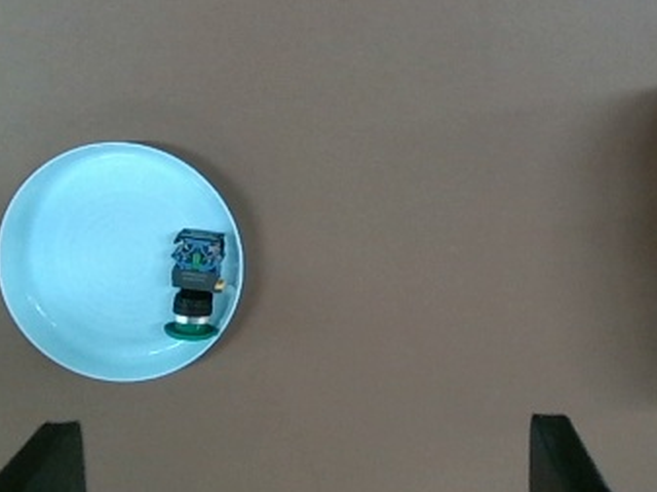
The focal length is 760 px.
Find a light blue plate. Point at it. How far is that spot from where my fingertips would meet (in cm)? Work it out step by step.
Where the fingertips would meet: at (311, 431), depth ≈ 16.4 cm
Light blue plate: at (90, 225), depth ≈ 57.8 cm
Ahead = object depth − fingertip depth = 57.8 − 16.4 = 41.4 cm
Right of the fingertips ≈ -19.5 cm
Down from the fingertips ≈ -0.1 cm
Distance = √(ahead² + right² + down²) = √(41.4² + (-19.5)² + (-0.1)²) = 45.8 cm
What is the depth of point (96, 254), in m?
0.580
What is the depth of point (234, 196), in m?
0.577
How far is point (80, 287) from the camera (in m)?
0.583
